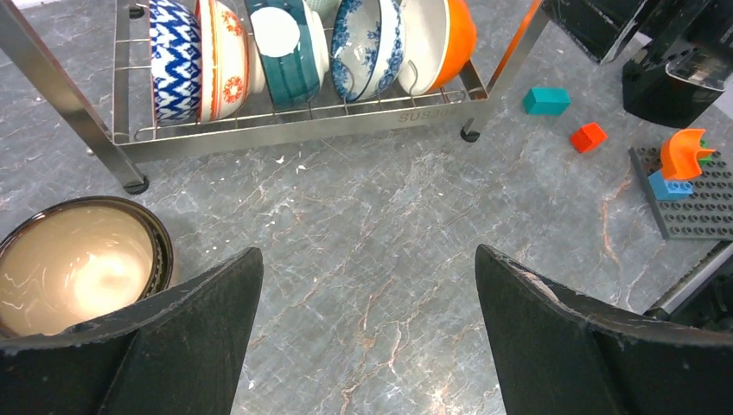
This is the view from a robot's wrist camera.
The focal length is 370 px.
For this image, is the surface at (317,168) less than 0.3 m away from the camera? Nope.
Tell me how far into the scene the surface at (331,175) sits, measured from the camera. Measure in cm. 41.8 cm.
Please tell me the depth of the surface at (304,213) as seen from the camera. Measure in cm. 39.3 cm.
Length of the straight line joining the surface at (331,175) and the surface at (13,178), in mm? 316 mm.
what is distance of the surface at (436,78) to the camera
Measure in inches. 14.7 in.
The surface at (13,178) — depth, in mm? 369 mm.
